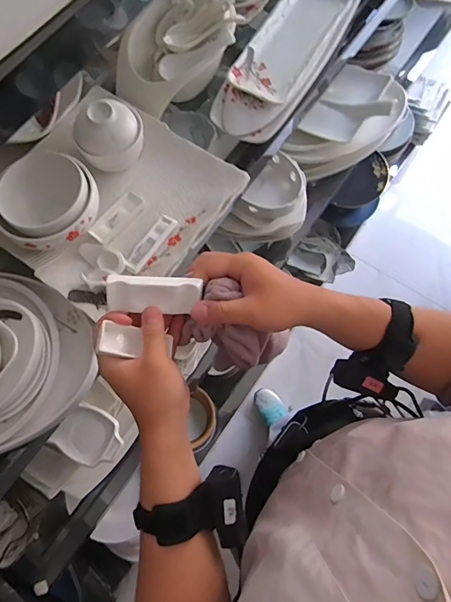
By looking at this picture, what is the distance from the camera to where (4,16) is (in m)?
0.33

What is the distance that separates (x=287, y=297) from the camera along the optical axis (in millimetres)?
387

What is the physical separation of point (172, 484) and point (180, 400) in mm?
79

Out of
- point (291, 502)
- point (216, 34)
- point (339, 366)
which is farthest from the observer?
point (216, 34)

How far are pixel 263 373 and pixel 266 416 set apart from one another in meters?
0.17

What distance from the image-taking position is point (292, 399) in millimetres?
1548

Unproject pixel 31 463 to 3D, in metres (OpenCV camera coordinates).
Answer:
(-0.384, 0.321, 0.788)

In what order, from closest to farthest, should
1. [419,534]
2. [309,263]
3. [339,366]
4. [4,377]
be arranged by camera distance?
[419,534] → [339,366] → [4,377] → [309,263]

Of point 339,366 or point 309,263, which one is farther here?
point 309,263

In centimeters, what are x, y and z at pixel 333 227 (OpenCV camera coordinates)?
(41.8, -28.4, 154.3)

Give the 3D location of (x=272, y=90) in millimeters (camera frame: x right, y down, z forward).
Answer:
(84, -375, 710)

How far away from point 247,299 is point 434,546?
0.23 m

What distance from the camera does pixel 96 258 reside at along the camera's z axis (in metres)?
0.62

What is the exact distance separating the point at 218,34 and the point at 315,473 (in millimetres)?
693

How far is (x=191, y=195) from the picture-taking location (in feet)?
2.14

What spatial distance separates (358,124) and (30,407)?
3.206 feet

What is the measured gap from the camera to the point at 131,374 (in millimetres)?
378

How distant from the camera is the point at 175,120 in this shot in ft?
3.48

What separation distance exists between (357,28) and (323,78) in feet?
0.50

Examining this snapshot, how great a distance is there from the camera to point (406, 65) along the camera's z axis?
157.3cm

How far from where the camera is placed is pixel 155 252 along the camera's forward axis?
2.033ft

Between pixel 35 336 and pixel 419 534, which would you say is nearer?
pixel 419 534

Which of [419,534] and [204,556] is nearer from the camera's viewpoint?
[419,534]
